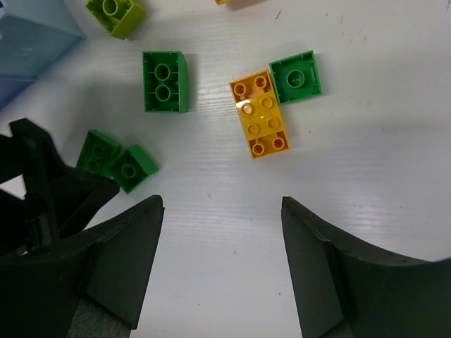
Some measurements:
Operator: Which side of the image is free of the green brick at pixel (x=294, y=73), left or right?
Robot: Left.
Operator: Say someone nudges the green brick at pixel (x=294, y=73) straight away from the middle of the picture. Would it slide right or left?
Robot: Right.
